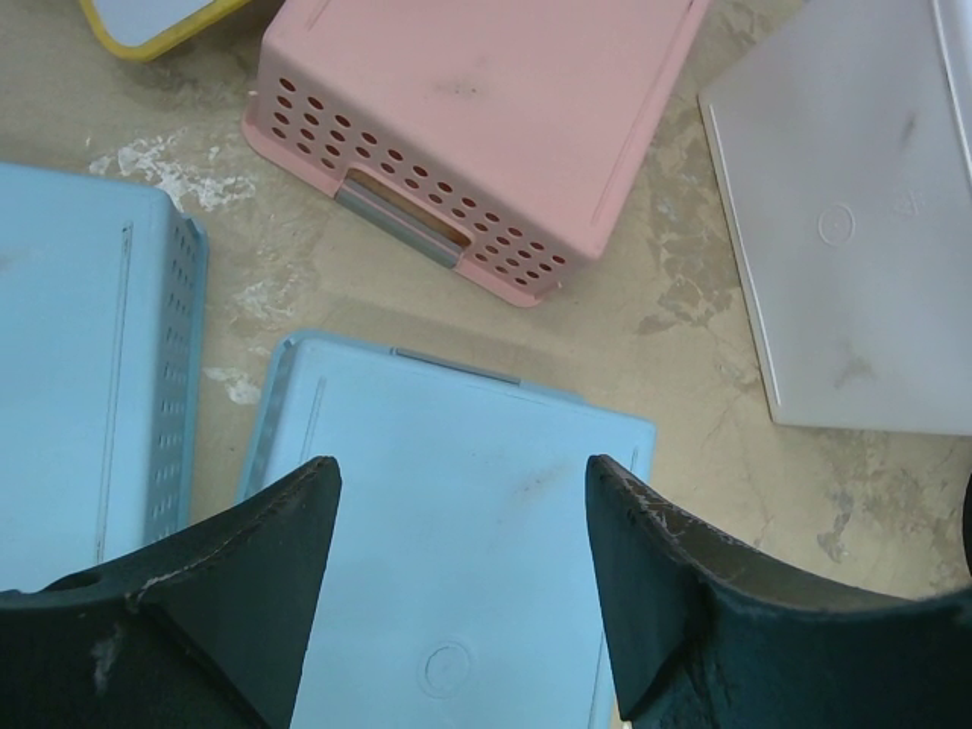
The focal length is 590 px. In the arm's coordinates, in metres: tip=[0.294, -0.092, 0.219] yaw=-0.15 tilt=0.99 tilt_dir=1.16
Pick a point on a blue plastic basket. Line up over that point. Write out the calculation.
Blue plastic basket: pixel (102, 261)
Spot straight below the gripper: (369, 454)
Error right in the image: about -0.106 m
Error up in the image: about 0.074 m
Image right, in the arm's axes = (cos(yaw), sin(yaw)) = (cos(-0.15), sin(-0.15)) = (0.989, -0.149)
Image up, in the arm's axes = (-sin(yaw), cos(yaw)) = (0.149, 0.989)
Move = error right * image right + error up * image up = -0.106 * (0.989, -0.149) + 0.074 * (0.149, 0.989) = (-0.094, 0.089) m
New position = tip + move = (0.294, -0.092) + (-0.094, 0.089) = (0.200, -0.003) m
Distance to move = sqrt((-0.094)^2 + 0.089^2) = 0.129 m
Lined up already (within 0.02 m)? 0.129 >= 0.02, so no
